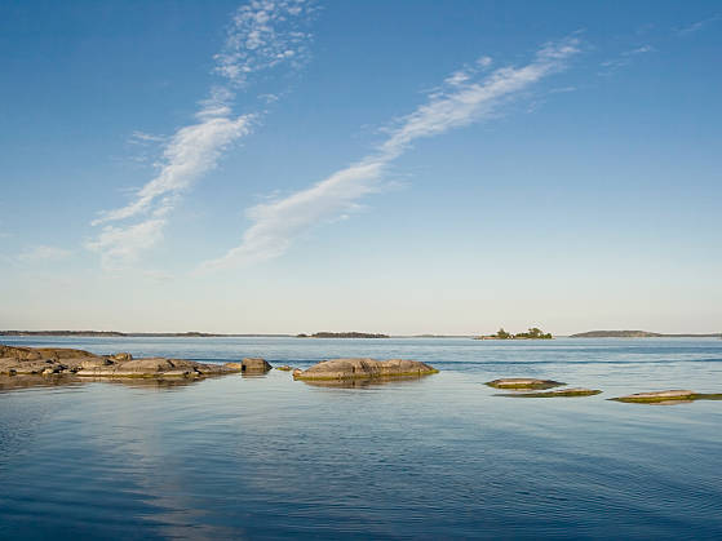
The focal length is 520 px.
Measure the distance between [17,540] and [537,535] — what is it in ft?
37.5

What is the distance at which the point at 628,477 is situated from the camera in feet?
53.3

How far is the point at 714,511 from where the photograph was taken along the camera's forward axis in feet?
43.6

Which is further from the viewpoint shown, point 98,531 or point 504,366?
point 504,366

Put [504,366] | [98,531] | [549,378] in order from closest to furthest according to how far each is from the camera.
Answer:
[98,531]
[549,378]
[504,366]

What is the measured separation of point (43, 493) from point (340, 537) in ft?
29.1

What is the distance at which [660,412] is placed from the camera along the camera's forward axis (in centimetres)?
2915

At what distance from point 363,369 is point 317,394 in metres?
14.3

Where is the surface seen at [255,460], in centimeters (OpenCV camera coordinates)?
(-371, 666, 1798)

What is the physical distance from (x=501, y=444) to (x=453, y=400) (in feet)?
44.7

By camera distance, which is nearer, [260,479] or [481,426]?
[260,479]

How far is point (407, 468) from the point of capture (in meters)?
17.1

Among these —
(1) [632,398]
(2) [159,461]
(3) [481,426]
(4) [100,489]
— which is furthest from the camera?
(1) [632,398]

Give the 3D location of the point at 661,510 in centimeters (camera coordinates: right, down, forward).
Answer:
(770, 616, 1332)

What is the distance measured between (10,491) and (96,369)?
42.6 meters

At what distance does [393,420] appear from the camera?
26445 millimetres

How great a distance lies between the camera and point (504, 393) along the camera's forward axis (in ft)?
126

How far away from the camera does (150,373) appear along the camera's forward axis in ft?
171

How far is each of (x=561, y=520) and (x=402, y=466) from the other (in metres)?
5.88

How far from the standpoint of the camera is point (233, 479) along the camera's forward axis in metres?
15.7

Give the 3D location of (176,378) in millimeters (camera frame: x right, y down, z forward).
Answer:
(-18378, 10842, 50975)

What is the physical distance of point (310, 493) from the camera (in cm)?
1431

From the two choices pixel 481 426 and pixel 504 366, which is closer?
pixel 481 426
